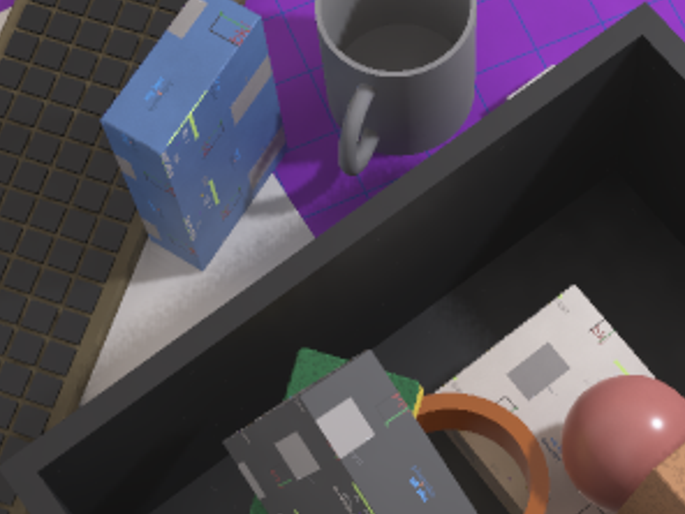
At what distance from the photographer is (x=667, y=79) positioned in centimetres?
91.5

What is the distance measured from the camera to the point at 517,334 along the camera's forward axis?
0.954 meters

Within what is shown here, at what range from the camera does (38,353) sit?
40.60 inches

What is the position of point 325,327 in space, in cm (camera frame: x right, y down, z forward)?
(-0.9, 3.6, 94.9)

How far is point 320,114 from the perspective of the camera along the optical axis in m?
1.091

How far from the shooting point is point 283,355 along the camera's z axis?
0.942 m

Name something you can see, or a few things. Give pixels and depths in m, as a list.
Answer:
- keyboard (15, 241): 1.055 m

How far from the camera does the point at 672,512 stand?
0.792 meters

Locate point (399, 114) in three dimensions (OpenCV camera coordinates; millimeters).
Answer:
(31, -78, 1026)

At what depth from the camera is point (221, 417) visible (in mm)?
957

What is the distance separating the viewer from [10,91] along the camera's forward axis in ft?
3.583
